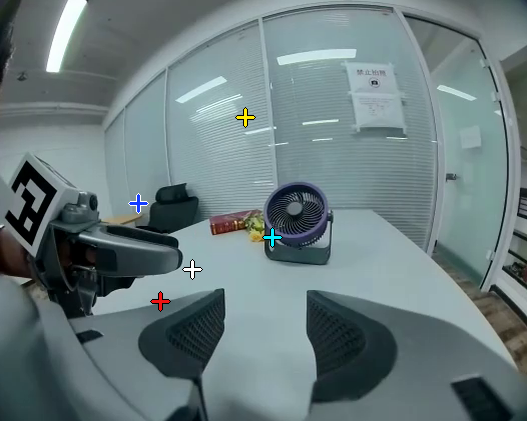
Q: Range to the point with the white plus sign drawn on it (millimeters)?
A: ~359 mm
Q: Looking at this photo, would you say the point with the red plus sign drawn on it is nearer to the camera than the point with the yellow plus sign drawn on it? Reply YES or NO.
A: YES
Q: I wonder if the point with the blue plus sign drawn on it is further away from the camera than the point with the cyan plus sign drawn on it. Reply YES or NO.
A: YES
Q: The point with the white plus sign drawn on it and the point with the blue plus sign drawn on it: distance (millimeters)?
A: ~2095 mm
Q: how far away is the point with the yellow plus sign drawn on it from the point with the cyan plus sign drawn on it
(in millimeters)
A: ~989 mm
